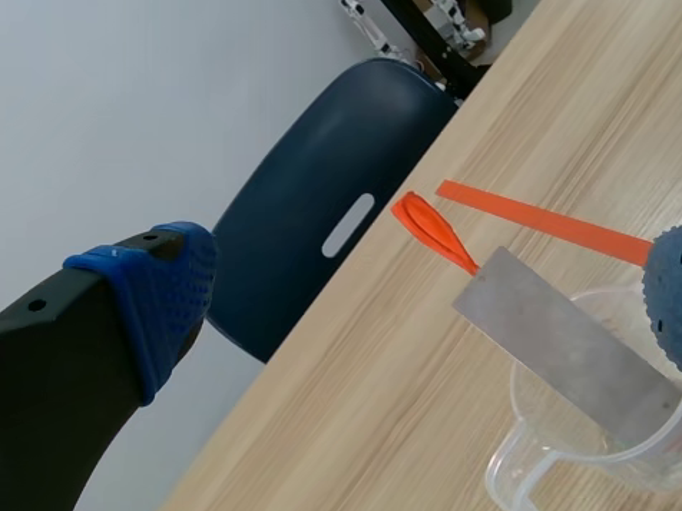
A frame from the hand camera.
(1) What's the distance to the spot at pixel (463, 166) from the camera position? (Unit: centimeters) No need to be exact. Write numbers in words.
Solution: fifty-eight centimetres
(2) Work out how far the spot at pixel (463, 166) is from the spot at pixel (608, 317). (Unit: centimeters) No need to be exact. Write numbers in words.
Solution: thirty-one centimetres
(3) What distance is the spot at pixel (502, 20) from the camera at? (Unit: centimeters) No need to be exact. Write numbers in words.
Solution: two hundred twenty-three centimetres
